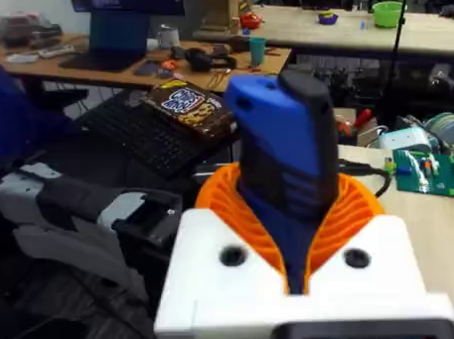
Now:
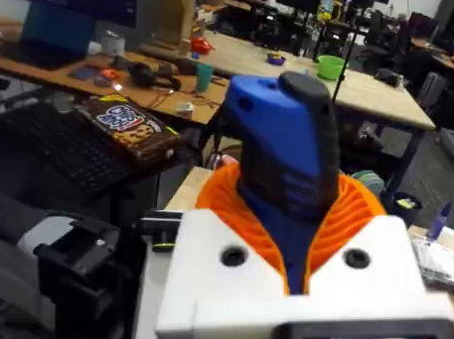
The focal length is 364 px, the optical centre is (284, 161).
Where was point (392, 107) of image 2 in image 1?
out of view
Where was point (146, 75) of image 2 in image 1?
[202, 60]
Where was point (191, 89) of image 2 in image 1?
[247, 65]
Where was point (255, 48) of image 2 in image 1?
[305, 11]
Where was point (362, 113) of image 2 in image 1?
[430, 56]
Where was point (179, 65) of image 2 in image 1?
[232, 44]
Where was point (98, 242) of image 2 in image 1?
[169, 212]
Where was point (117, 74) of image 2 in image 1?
[177, 64]
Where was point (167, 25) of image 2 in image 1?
[214, 7]
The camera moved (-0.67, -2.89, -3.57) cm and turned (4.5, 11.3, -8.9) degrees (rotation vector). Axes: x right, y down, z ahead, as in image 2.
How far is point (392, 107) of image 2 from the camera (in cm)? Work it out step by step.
Same point in image 1: out of view, so can't triangulate
Depth ≈ 234.6 cm
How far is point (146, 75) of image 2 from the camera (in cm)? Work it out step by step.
Same point in image 1: (202, 60)
Lens distortion: small
Corrected for the turn = (202, 60) rotated by (-4.5, -11.3, 8.9) degrees = (141, 67)
Disparity in y = 67 - 75 = -8 px, too small to triangulate
Depth ≈ 157.5 cm
